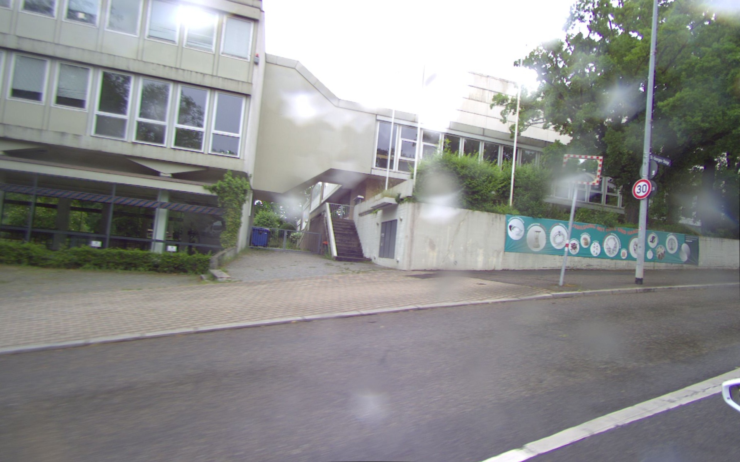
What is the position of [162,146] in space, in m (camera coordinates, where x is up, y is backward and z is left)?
(3.54, -16.10, 8.95)

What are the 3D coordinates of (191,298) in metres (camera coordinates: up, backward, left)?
(-1.20, -7.22, 3.45)

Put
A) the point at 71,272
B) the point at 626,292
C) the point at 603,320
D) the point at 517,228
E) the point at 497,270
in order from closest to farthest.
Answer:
the point at 603,320
the point at 626,292
the point at 71,272
the point at 497,270
the point at 517,228

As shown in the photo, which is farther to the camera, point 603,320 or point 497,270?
point 497,270

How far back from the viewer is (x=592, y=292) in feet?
31.8

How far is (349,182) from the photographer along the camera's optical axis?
94.5 feet

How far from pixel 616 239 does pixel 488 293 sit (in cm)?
1200

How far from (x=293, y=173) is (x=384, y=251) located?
30.0ft

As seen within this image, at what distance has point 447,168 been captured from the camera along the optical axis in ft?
47.3

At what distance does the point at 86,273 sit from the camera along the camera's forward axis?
38.2 feet

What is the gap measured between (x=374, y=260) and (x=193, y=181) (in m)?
8.45

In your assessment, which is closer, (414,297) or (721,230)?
(414,297)

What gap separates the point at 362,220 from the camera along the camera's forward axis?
2050cm

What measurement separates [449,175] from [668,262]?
41.8ft

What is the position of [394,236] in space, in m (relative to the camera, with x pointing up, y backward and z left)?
(-0.09, -14.85, -0.83)

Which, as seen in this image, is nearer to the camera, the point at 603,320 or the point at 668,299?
the point at 603,320

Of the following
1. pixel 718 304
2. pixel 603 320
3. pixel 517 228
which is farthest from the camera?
pixel 517 228

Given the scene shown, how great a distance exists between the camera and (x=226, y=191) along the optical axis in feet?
53.6

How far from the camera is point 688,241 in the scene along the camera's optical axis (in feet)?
62.7

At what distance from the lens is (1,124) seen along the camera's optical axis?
1466cm

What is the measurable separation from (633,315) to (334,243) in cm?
1457

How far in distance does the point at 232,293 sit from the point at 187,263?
8.97m

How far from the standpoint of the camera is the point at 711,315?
24.4ft
